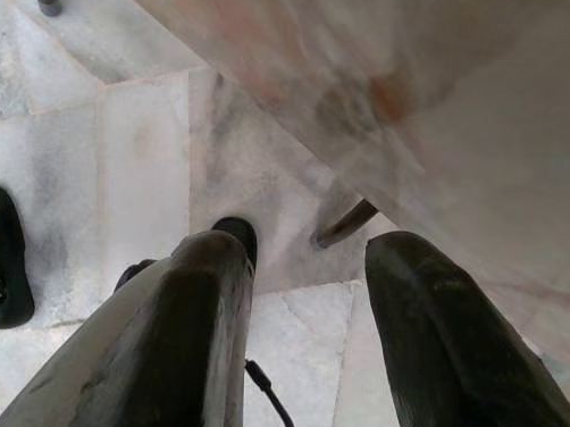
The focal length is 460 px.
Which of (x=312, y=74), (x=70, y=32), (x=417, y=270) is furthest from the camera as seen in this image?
(x=70, y=32)

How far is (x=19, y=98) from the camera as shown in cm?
60.5

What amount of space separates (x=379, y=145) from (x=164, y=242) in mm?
456

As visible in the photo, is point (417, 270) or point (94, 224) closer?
point (417, 270)

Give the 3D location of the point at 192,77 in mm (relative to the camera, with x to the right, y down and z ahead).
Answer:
(-125, -182, 612)

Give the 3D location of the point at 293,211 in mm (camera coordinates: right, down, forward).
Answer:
(11, -2, 635)

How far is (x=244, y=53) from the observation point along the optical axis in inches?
10.03

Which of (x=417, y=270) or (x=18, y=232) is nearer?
(x=417, y=270)

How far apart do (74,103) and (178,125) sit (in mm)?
142

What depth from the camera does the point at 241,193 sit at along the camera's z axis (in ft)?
2.064

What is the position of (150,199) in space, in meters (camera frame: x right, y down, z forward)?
(-0.185, -0.019, 0.623)

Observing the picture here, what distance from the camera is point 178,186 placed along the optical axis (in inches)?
24.53

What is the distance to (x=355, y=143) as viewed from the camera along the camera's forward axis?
0.850 ft

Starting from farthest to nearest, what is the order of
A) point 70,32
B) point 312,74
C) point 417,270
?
1. point 70,32
2. point 312,74
3. point 417,270

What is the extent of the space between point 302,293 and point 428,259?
57.6 centimetres

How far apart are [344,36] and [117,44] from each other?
21.18 inches

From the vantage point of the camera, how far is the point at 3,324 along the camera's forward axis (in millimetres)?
596

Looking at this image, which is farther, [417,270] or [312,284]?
[312,284]

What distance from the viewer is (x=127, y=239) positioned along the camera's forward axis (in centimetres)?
62.6

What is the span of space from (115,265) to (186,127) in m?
0.214

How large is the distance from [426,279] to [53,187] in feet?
2.102

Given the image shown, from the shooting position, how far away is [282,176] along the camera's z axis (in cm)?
63.0

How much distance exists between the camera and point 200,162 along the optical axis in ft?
2.041
